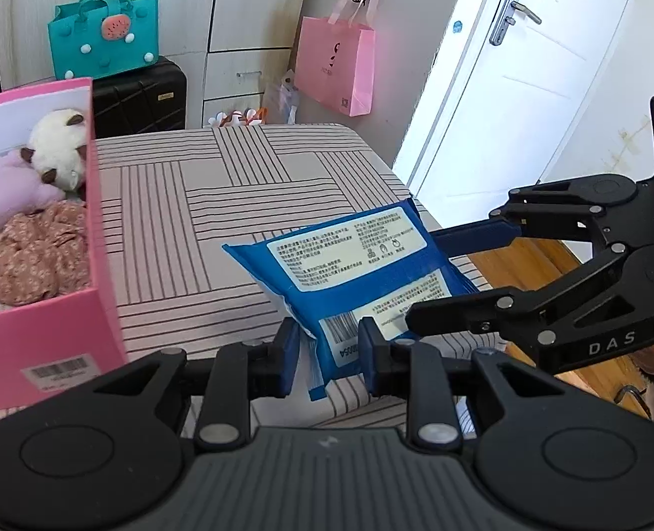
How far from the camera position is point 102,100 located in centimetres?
75.5

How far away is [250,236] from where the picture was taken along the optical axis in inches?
14.10

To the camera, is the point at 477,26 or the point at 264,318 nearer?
the point at 264,318

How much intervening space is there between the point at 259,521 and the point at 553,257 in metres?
1.909

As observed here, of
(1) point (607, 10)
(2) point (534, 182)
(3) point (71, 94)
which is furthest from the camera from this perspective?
(2) point (534, 182)

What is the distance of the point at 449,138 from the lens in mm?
1021

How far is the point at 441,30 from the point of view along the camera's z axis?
0.733 m

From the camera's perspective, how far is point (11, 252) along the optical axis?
0.219m

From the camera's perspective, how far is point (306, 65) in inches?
42.10

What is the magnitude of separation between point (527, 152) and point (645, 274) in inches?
55.87

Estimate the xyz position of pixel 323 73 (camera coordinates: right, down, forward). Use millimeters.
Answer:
(-11, -580, 1025)

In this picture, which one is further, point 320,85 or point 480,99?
point 320,85

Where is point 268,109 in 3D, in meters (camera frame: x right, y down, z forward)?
(-0.225, -0.593, 1.323)

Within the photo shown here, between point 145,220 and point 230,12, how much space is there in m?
1.021

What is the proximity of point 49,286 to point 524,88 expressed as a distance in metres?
1.282

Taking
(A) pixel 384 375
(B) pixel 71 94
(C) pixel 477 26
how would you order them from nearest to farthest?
(A) pixel 384 375 < (B) pixel 71 94 < (C) pixel 477 26

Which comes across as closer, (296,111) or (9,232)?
(9,232)

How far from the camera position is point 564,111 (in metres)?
1.190

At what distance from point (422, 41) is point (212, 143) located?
65.3cm

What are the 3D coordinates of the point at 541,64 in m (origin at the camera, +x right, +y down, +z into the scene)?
(0.704, -0.641, 0.938)

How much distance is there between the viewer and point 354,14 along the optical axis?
90.0 cm

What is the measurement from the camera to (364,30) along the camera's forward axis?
0.837 metres

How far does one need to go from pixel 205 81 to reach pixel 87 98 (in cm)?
97.8
